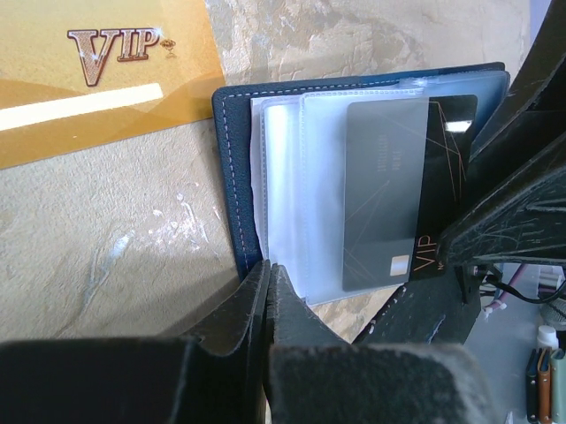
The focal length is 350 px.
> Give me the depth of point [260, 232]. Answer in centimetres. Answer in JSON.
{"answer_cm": 14.2}
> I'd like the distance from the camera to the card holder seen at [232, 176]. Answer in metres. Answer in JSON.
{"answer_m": 0.131}
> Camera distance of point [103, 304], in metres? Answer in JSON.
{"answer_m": 0.108}
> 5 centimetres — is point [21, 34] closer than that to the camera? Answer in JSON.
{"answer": false}
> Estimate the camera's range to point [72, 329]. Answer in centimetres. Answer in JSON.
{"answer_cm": 10.2}
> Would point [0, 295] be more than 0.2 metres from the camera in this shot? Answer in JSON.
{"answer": false}
